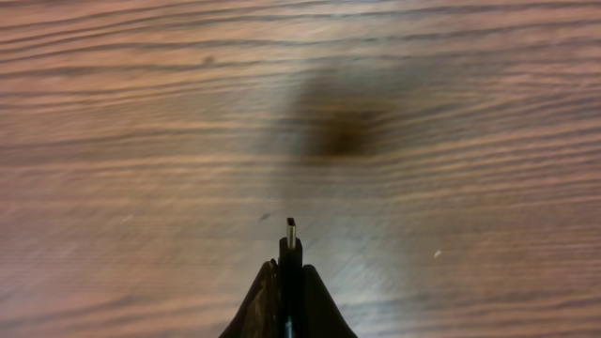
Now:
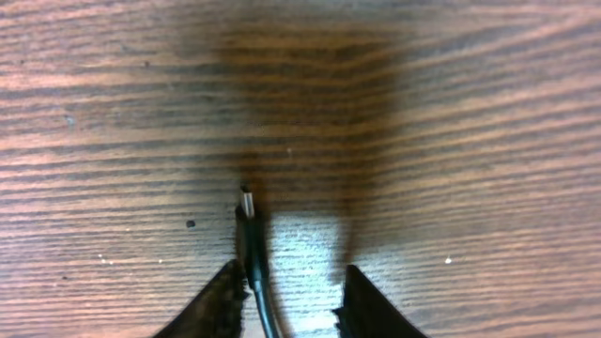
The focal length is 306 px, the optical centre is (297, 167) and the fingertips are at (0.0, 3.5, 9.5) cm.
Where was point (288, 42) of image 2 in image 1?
[332, 109]
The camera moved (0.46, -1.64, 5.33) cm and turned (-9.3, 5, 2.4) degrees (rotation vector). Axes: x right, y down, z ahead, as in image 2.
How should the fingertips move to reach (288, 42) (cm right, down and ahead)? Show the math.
Match in image 1: (332, 109)
Lens distortion: small, but there's too little parallax to triangulate reliably
Depth by eye ≈ 7.5 cm
Right of the camera = (x − centre x) × depth ÷ focal length = (288 − 297) × 7.5 ÷ 306 = -0.2 cm
Down from the camera = (y − centre y) × depth ÷ focal length = (42 − 167) × 7.5 ÷ 306 = -3.1 cm
From the fingertips = (right, down, depth) − fingertips = (-0.2, -3.1, 7.5) − (0.0, 3.5, 9.5) = (-0.2, -6.6, -2.0) cm
Would closing now pinch that exact spot? no
